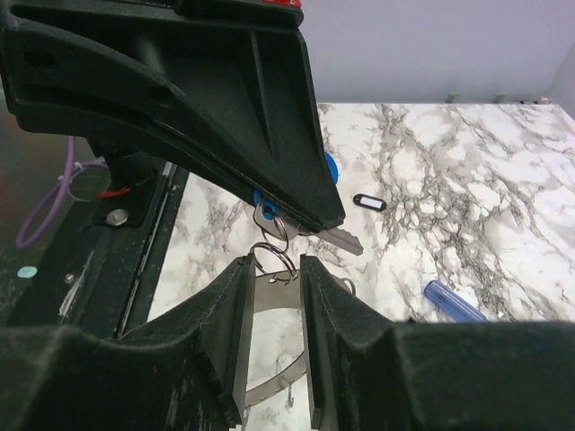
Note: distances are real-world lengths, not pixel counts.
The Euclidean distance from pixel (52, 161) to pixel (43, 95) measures 56.5 cm.
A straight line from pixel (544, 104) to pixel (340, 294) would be 82.7 cm long.
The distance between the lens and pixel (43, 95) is 11.2 cm.
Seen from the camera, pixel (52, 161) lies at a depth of 57.8 cm.
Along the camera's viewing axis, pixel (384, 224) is 48.7 cm out.
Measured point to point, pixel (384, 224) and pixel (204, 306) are 42.7 cm apart.
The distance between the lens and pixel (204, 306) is 8.9 cm.
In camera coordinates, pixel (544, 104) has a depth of 70.4 cm.
